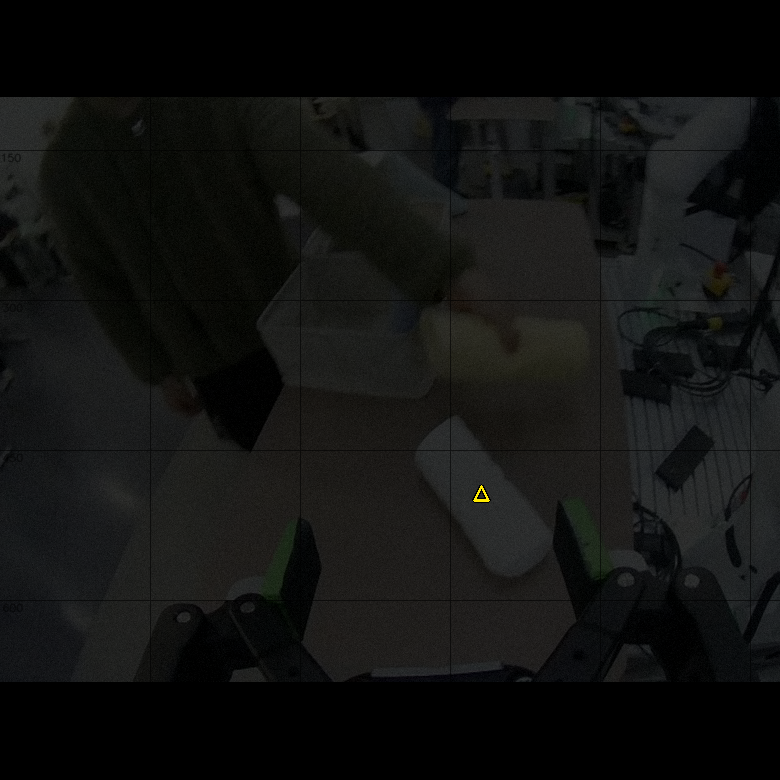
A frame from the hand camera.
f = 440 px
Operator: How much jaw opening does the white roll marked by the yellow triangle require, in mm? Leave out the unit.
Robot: 82
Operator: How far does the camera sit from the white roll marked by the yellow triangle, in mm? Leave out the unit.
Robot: 521
